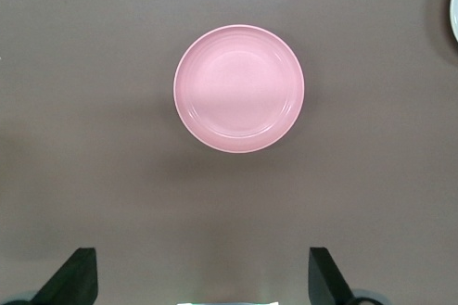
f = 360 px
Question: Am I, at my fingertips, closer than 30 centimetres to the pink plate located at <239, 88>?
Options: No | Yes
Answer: No

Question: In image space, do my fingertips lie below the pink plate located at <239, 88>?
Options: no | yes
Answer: yes

